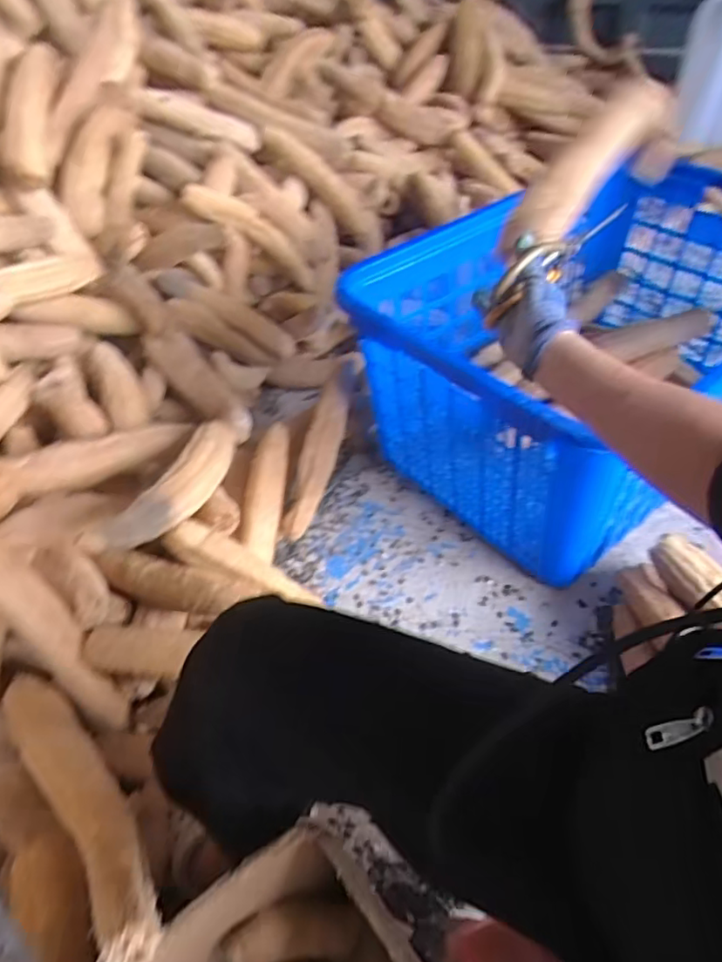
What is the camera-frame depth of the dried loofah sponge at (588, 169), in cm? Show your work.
Edge pixels: (660, 83), (507, 257)
Actual size across the view ≈ 29.9 cm
Size in the image = √((660 − 507)² + (257 − 83)²) = 232 px
Focal length ≈ 600 px
Depth = focal length × actual size ÷ size in the image = 600 × 29.9 ÷ 232 = 77.3 cm
